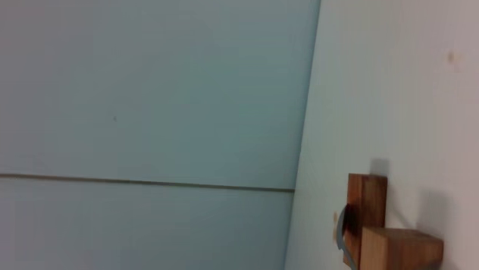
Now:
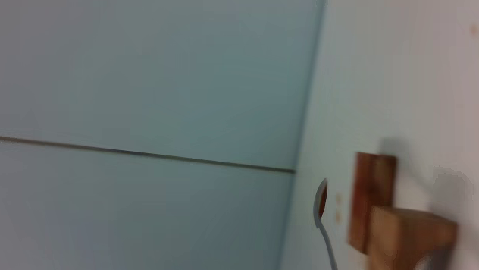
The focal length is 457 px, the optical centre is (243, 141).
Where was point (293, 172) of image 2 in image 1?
[293, 191]
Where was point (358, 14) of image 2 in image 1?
[345, 39]
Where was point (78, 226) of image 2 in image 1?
[84, 255]
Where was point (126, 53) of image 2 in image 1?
[124, 84]
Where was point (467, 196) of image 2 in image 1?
[450, 214]
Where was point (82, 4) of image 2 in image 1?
[81, 41]
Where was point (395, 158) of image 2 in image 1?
[386, 178]
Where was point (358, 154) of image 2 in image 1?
[350, 175]
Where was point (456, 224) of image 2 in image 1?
[443, 241]
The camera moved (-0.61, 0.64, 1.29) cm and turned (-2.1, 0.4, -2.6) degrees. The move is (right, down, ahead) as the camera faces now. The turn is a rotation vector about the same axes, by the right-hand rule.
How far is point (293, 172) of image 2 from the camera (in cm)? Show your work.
Same point in image 1: (293, 191)
Lens distortion: small
With the camera's turn undone = (293, 191) rotated by (2.1, -0.4, 2.6) degrees = (288, 176)
Parallax in x = 288 - 293 = -5 px, too small to triangulate
Depth: about 53.5 cm
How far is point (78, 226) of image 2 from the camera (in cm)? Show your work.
Same point in image 1: (84, 255)
Lens distortion: small
With the camera's turn undone = (84, 255) rotated by (2.1, -0.4, 2.6) degrees = (77, 230)
Parallax in y = 230 - 226 = 4 px, too small to triangulate
Depth: about 50.7 cm
